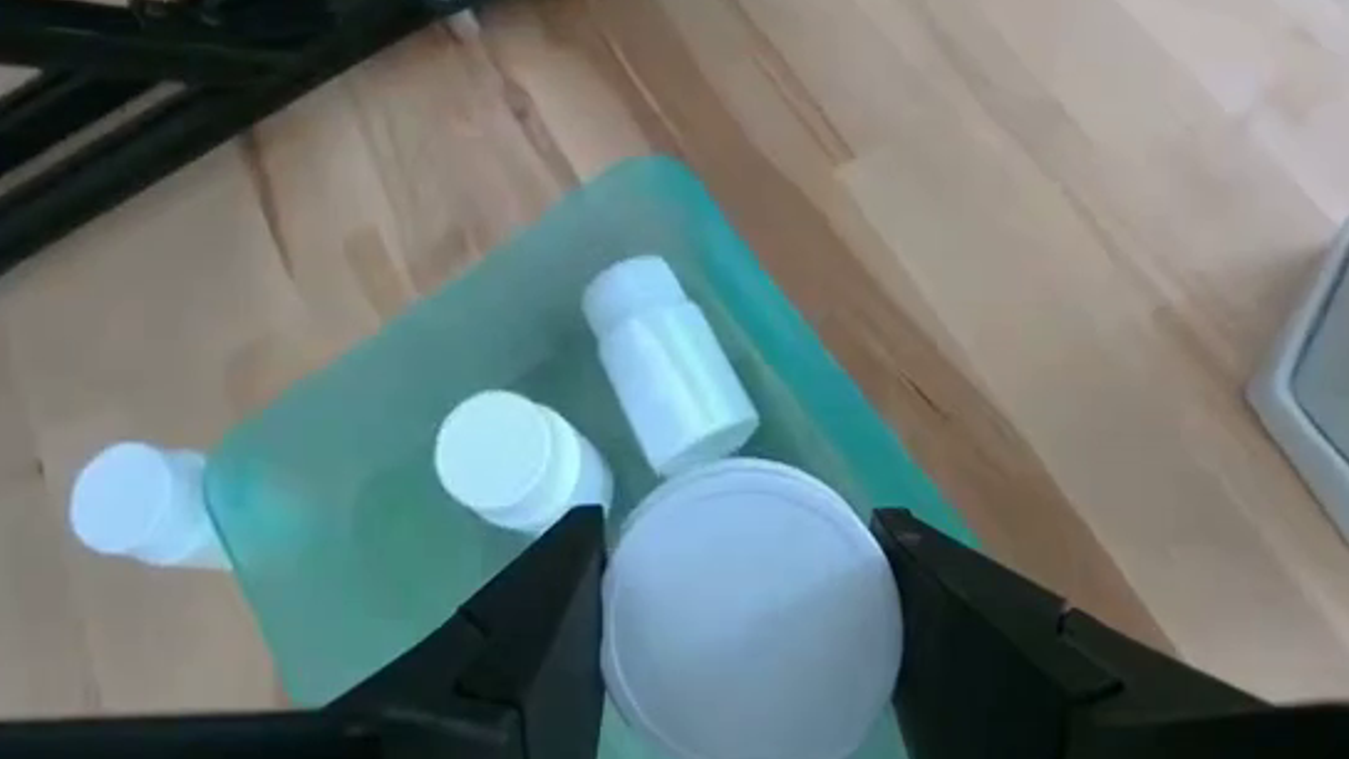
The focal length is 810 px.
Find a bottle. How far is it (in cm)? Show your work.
Location: (685, 400)
Opposite edges: (614, 388), (716, 337)
Size in the image = √((716 − 614)² + (388 − 337)²) = 114 px
Physical size ≈ 3.9 cm
Distance = focal length × physical size / size in the image = 810 × 3.9 / 114 = 27.7 cm
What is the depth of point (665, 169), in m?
0.262
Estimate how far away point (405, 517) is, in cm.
30.9
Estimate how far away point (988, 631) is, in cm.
7.1
